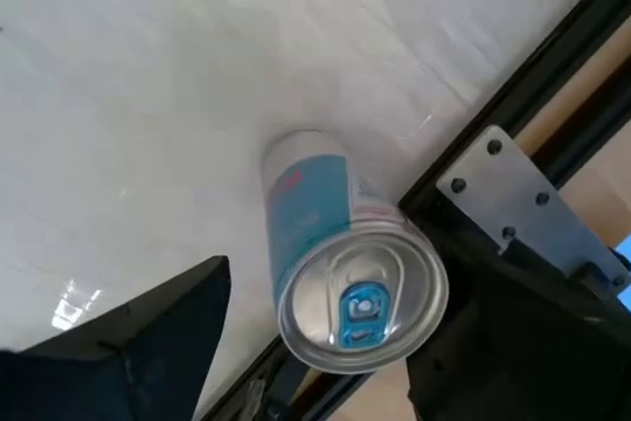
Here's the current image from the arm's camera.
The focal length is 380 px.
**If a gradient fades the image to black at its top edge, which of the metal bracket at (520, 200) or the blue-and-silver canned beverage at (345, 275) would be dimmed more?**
the metal bracket

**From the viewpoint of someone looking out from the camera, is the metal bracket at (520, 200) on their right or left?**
right

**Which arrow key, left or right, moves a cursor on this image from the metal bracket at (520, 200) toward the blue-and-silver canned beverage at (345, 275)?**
left

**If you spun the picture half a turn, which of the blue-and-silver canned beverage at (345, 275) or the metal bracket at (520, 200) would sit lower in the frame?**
the metal bracket

